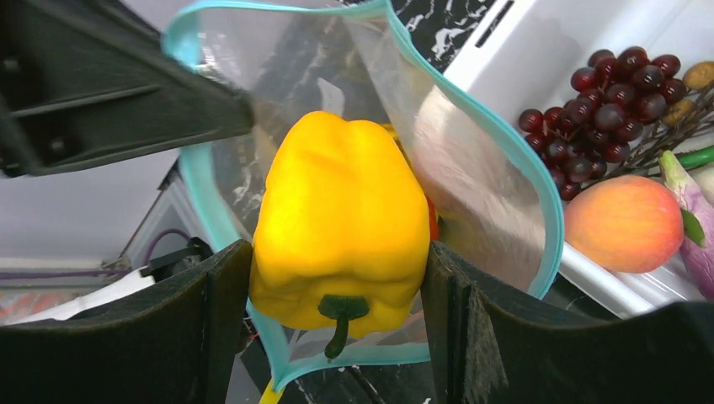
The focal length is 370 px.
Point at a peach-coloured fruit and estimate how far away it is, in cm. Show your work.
Location: (623, 216)
Endpoints: (624, 176), (624, 271)
Size in the image = 271 − 176 = 95 px
Real size ≈ 6.9 cm
Depth = focal length × real size ÷ size in the image = 370 × 6.9 ÷ 95 = 26.9 cm
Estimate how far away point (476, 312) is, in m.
0.08
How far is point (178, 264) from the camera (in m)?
0.40
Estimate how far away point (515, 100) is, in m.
0.30
